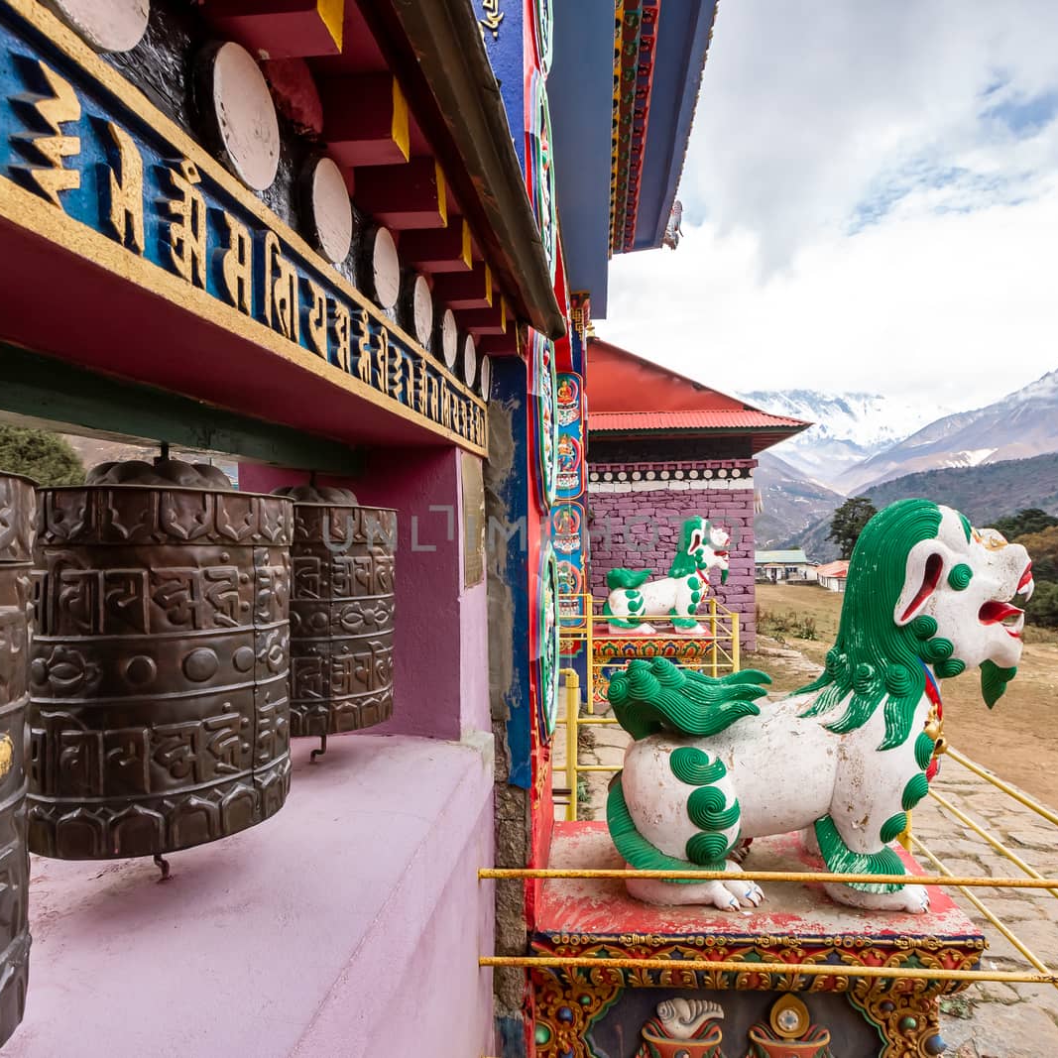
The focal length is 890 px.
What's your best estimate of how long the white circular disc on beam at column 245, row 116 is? 17.2 cm.
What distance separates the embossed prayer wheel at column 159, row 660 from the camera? 105.4 cm.
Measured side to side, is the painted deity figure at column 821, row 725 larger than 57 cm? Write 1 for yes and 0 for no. 1
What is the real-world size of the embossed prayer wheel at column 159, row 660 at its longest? 46.7 cm.
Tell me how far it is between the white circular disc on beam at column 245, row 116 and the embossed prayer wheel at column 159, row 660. 64.1 cm.
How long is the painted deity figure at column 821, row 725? 132.8 cm.
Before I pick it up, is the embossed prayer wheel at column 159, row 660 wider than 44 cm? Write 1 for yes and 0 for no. 0
